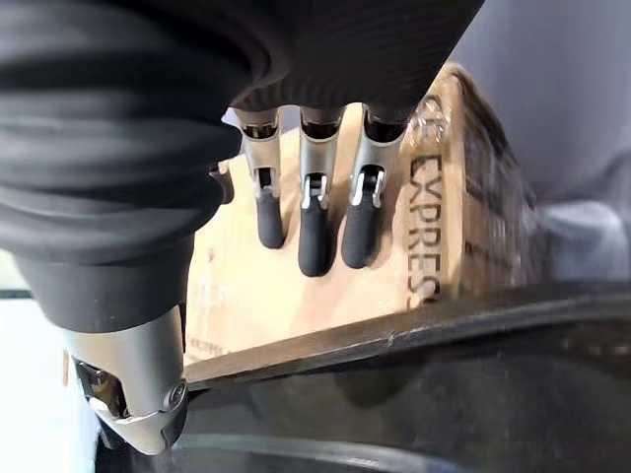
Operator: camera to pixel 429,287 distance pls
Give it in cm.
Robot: 13.3 centimetres
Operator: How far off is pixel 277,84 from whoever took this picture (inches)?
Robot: 2.9 inches
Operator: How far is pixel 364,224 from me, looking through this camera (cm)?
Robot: 13.9 centimetres
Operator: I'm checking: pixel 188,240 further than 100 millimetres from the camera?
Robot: No
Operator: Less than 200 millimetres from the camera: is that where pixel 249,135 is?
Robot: Yes
